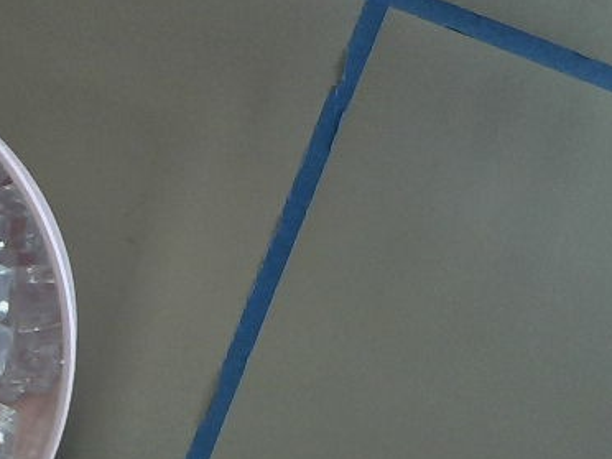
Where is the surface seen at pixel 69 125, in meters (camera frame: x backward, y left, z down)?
(-0.319, 0.102, -0.045)

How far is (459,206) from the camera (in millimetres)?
335

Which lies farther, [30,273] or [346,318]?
[346,318]

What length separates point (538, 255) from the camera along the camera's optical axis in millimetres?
340

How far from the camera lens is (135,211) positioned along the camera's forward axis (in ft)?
1.068

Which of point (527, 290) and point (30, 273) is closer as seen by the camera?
point (30, 273)

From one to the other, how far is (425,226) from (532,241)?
0.153 ft

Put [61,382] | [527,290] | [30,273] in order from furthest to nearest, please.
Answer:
[527,290] → [30,273] → [61,382]

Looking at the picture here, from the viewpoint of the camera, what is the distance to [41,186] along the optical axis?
1.054 ft

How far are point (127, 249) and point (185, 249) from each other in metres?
0.025

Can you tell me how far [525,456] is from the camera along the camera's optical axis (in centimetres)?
35.0

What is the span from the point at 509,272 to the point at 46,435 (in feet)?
0.665

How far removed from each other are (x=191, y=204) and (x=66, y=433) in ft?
0.383

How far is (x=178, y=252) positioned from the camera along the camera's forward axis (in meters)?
0.329

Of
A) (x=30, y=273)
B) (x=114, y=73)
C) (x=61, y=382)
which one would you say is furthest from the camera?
(x=114, y=73)

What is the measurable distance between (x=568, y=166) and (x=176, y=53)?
175 mm

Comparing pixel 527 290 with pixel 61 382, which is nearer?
pixel 61 382

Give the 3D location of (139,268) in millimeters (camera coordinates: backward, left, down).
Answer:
(-328, 73, 17)

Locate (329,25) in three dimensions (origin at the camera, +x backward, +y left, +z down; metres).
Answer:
(-0.323, -0.010, -0.087)

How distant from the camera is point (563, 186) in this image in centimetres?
33.8

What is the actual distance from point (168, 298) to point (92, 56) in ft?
0.360

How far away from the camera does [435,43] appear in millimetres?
327

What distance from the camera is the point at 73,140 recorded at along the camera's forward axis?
320 millimetres
